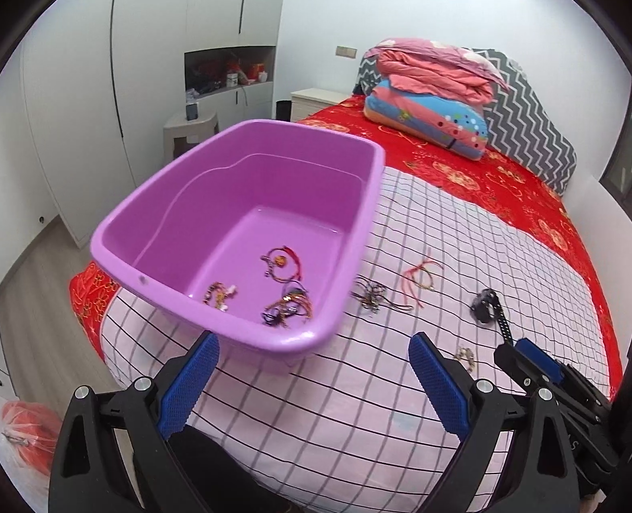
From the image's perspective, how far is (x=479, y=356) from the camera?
1.106ft

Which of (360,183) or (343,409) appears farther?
(360,183)

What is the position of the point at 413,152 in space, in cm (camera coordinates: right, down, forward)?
(40.2, -43.4, 90.3)

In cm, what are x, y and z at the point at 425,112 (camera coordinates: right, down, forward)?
(49.8, -66.1, 90.8)

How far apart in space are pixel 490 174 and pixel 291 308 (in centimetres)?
121.6

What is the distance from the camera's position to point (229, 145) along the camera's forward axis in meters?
0.356

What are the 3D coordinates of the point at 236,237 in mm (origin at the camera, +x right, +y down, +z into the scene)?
(-147, -35, 436)

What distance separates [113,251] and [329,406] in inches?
12.07

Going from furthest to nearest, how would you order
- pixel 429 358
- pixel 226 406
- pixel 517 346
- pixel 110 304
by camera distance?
1. pixel 110 304
2. pixel 226 406
3. pixel 517 346
4. pixel 429 358

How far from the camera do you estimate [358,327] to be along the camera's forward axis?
0.349 m

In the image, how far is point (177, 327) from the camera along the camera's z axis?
1.015ft

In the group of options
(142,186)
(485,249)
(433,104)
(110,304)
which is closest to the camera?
(142,186)

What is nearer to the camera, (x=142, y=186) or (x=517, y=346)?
(x=517, y=346)

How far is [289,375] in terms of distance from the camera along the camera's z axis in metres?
0.291

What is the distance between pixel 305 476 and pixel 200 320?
251mm

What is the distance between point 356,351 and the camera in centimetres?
32.2

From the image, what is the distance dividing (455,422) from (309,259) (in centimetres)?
37.3

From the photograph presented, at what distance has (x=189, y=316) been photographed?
138 mm

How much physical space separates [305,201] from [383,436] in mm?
418

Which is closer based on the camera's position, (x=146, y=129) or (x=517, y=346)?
(x=517, y=346)

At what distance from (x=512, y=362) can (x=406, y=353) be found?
0.734 ft

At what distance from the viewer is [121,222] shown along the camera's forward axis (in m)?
0.199

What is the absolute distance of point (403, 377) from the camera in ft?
1.006
